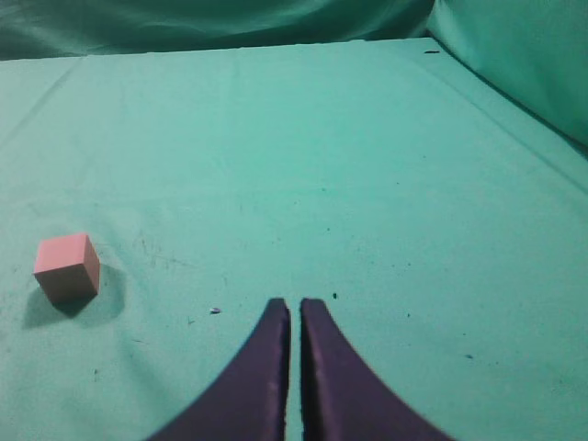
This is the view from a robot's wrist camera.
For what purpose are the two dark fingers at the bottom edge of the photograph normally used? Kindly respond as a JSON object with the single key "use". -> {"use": "gripping and holding objects"}
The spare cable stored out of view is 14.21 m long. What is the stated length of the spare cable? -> The stated length of the spare cable is 14.21 m.
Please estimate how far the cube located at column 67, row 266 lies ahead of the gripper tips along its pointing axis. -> 146 mm
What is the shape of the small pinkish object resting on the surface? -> The small pinkish object is shaped like a cube.
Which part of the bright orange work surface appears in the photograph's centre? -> The surface is green, not orange.
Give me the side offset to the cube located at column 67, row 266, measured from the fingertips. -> 138 mm to the left
